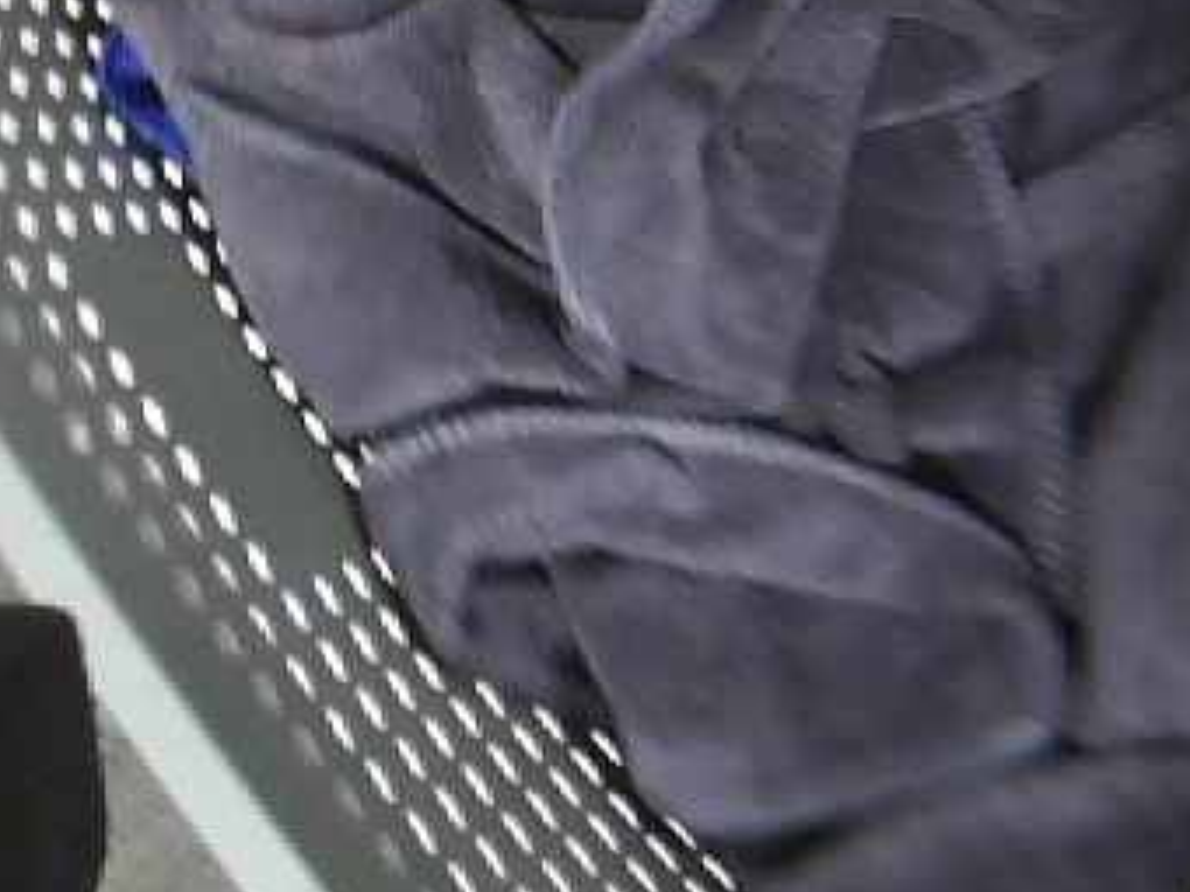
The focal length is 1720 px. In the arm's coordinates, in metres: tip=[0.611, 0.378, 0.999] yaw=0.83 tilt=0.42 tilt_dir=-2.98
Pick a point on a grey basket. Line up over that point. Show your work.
Grey basket: at (470, 806)
Where the gripper would land: (1126, 342)
Offset right in the image ≈ -0.099 m
Offset up in the image ≈ -0.076 m
Image right, in the arm's axes = (cos(yaw), sin(yaw)) = (cos(0.83), sin(0.83)) = (0.675, 0.738)
Image up, in the arm's axes = (-sin(yaw), cos(yaw)) = (-0.738, 0.675)
Move = offset right × image right + offset up × image up = -0.099 × (0.675, 0.738) + (-0.076) × (-0.738, 0.675) = (-0.011, -0.124) m
New position = tip + move = (0.611, 0.378) + (-0.011, -0.124) = (0.600, 0.254) m
Distance to move = √((-0.011)² + (-0.124)²) = 0.124 m
Lined up already (within 0.02 m)? 0.124 ≥ 0.02, so no
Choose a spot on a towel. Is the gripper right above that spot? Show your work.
Towel: at (817, 309)
Where the gripper would land: (1126, 342)
Offset right in the image ≈ -0.061 m
Offset up in the image ≈ 0.002 m
Image right, in the arm's axes = (cos(yaw), sin(yaw)) = (cos(0.83), sin(0.83)) = (0.675, 0.738)
Image up, in the arm's axes = (-sin(yaw), cos(yaw)) = (-0.738, 0.675)
Move = offset right × image right + offset up × image up = -0.061 × (0.675, 0.738) + 0.002 × (-0.738, 0.675) = (-0.043, -0.044) m
New position = tip + move = (0.611, 0.378) + (-0.043, -0.044) = (0.568, 0.334) m
Distance to move = √((-0.043)² + (-0.044)²) = 0.062 m
Lined up (within 0.02 m)? 0.062 ≥ 0.02, so no
